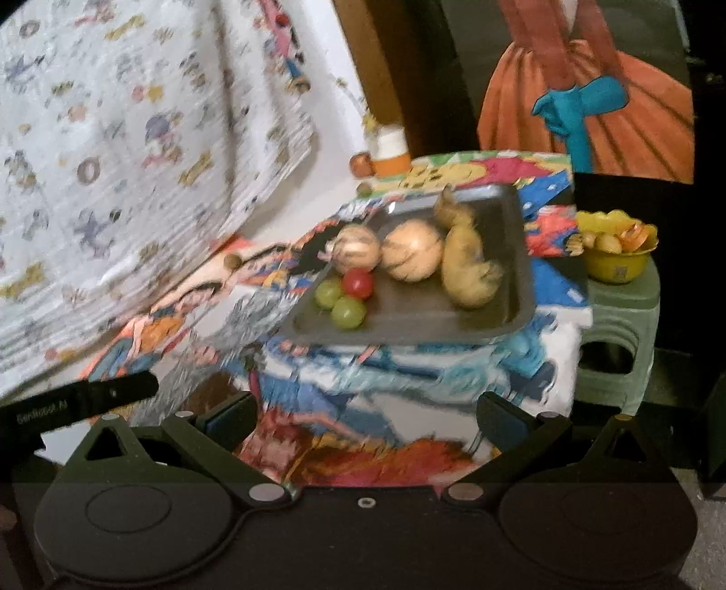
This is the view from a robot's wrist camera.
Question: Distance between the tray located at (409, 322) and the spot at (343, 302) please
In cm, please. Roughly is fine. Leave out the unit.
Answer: 6

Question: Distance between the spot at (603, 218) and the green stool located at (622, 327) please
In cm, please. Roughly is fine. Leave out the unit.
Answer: 26

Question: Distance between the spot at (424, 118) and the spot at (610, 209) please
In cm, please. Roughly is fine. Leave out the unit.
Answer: 53

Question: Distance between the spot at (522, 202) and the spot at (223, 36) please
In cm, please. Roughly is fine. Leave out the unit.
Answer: 57

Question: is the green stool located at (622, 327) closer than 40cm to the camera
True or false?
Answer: False.

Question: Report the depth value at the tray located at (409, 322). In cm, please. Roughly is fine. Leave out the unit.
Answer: 26

